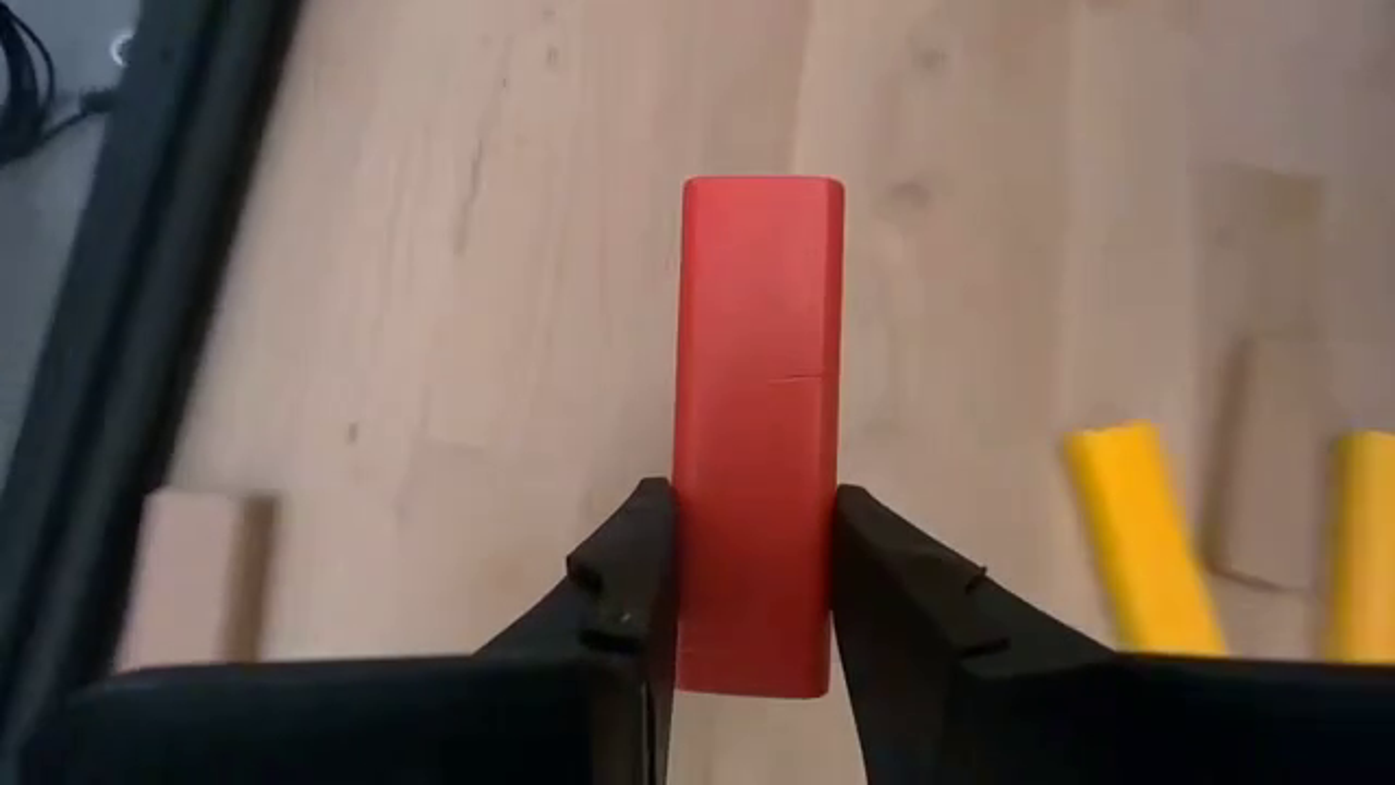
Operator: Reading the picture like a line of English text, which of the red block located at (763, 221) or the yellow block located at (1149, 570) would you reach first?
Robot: The red block
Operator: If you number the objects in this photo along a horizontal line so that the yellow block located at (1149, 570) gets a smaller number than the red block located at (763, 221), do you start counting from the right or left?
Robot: Right
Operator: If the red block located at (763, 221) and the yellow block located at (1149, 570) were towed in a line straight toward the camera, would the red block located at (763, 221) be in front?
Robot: Yes
